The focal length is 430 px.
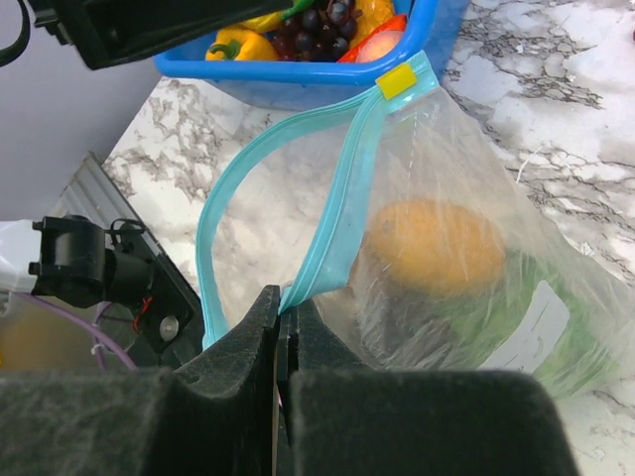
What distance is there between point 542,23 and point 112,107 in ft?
2.013

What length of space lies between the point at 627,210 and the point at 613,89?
10.2cm

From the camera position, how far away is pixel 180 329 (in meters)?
0.499

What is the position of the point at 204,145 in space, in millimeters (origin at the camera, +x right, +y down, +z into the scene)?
(-151, -124, 571)

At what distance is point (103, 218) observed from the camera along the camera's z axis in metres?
0.638

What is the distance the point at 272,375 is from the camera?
0.313 ft

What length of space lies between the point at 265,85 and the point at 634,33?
12.07 inches

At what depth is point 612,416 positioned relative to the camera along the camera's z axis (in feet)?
0.957

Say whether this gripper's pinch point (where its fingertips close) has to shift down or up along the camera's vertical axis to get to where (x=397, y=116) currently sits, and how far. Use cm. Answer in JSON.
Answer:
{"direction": "up", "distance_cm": 6.4}

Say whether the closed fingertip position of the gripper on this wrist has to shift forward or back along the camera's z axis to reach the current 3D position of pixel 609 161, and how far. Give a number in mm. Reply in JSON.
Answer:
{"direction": "forward", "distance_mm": 184}

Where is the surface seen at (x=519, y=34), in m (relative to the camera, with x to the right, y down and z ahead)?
(0.184, -0.186, 0.395)

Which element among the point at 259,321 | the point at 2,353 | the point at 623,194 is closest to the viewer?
the point at 259,321

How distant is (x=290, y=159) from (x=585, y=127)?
285mm

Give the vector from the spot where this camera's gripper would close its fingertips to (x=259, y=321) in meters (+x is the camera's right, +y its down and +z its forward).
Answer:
(-0.003, 0.001, -0.043)

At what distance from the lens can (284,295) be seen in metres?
0.128

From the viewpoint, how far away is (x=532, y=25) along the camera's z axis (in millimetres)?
392

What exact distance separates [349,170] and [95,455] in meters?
0.115

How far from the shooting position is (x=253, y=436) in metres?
0.062

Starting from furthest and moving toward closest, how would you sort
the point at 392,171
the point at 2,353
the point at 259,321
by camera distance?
the point at 2,353, the point at 392,171, the point at 259,321

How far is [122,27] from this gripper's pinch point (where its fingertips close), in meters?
0.123

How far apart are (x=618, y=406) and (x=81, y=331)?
0.614 m

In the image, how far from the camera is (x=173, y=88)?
0.642 m

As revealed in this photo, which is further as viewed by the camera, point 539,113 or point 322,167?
point 322,167

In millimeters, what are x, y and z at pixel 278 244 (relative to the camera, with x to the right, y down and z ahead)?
(-43, 7, 466)

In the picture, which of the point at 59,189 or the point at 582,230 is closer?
the point at 582,230

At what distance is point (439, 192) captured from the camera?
161mm

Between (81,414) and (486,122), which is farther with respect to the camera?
(486,122)
